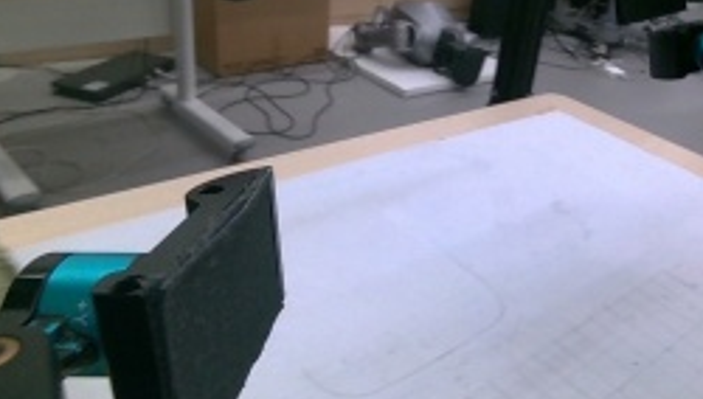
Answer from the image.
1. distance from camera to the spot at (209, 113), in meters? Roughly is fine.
2.05 meters
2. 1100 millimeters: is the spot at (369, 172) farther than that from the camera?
nope
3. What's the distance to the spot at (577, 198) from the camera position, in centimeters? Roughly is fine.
54 centimeters
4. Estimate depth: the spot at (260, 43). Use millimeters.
2558 millimeters
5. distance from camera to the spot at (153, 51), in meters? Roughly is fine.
2.48 meters
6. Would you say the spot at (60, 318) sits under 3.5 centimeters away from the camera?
nope
